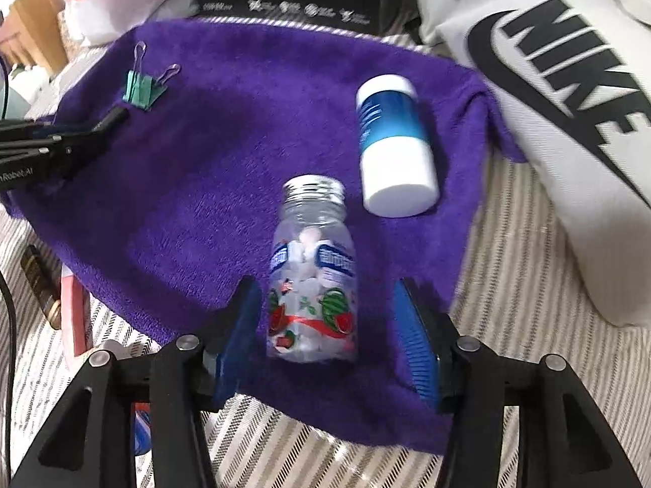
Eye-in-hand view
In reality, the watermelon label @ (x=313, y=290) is 3.5 centimetres wide.
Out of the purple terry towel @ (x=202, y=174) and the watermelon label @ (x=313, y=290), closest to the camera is the watermelon label.
